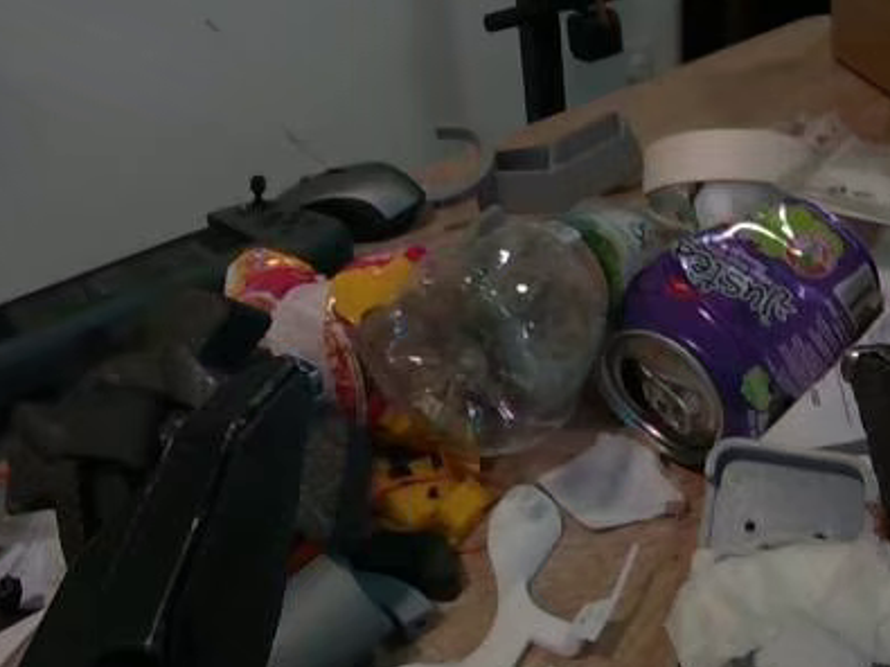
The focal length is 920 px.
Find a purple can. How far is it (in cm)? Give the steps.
Position in the image: (753, 307)
Edges: (627, 422), (837, 221)
Span in pixels = √((837 − 627)² + (422 − 221)²) = 291 px
Real span ≈ 10.5 cm
Depth = focal length × real span / span in pixels = 920 × 10.5 / 291 = 33.2 cm
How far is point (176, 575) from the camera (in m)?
0.07
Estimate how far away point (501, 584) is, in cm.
26.1
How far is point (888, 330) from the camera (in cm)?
28.7
